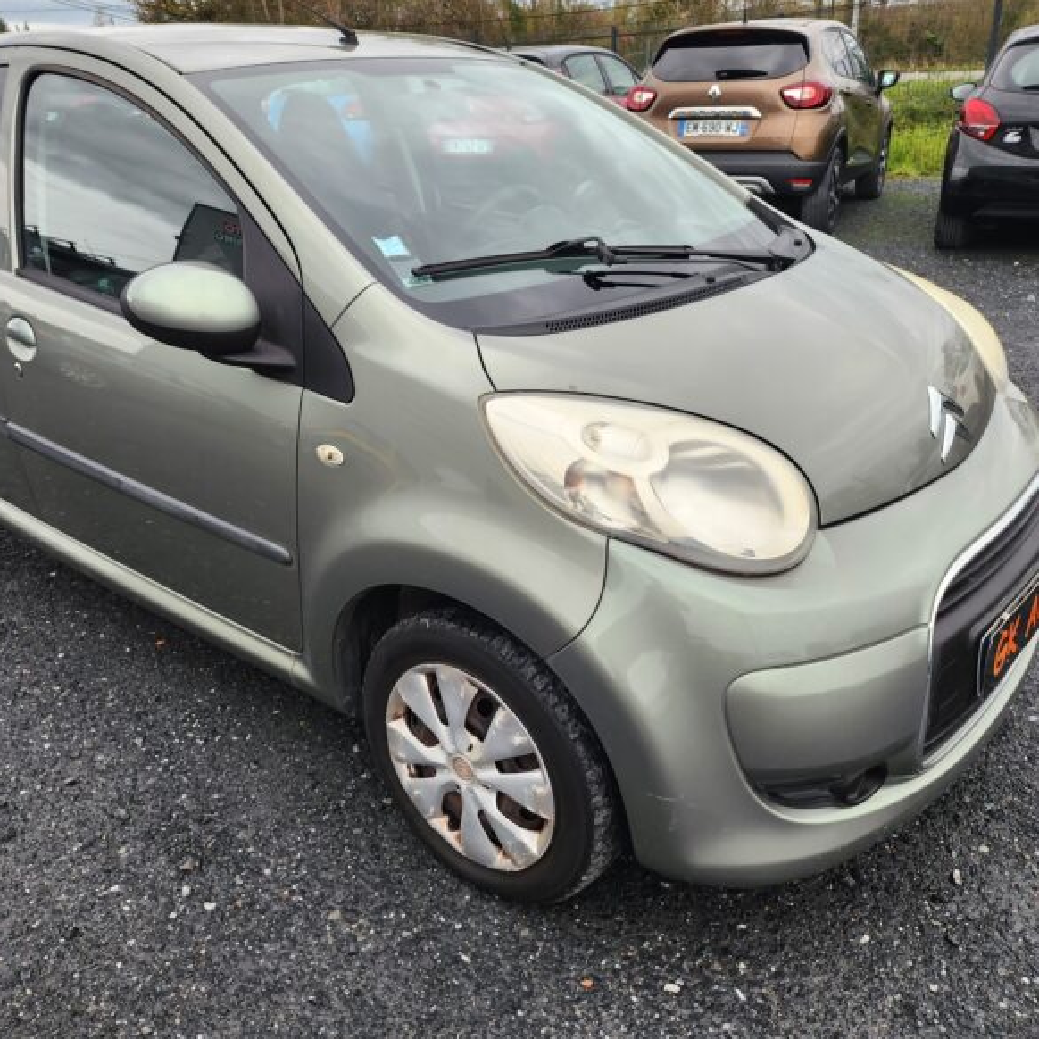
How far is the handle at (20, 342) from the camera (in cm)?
222.1
